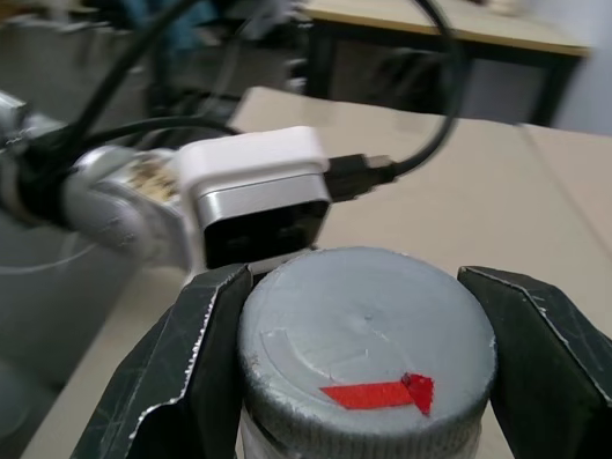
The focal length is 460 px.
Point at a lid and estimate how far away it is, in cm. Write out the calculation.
Position in the image: (368, 348)
Edges: (238, 344), (491, 381)
Size in the image = sqrt((491 - 238)^2 + (381 - 344)^2) = 256 px
Real size ≈ 4.2 cm
Depth = focal length * real size / size in the image = 460 * 4.2 / 256 = 7.5 cm
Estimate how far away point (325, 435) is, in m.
0.065
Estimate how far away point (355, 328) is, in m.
0.079
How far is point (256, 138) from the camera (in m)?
0.143
